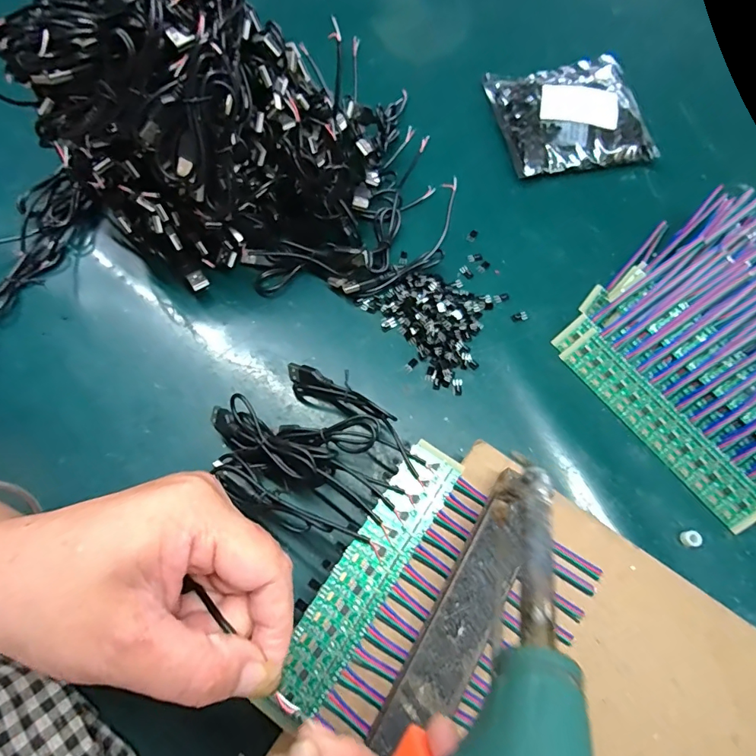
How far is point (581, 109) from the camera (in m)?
0.427
